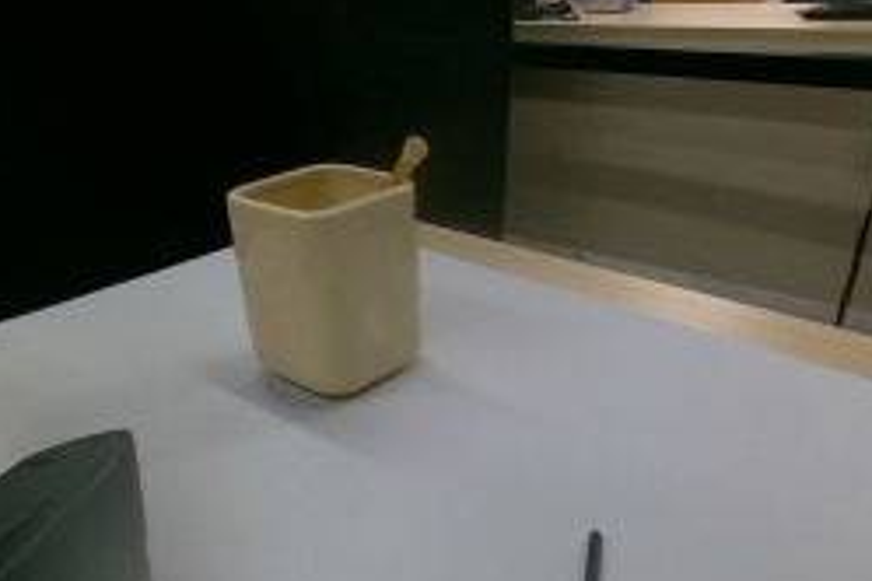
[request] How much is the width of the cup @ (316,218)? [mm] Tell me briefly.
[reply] About 97mm, judging by the image.
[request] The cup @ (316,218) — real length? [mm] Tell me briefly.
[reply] Around 139mm long.
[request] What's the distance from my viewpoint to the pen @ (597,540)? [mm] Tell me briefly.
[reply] 316mm, roughly.
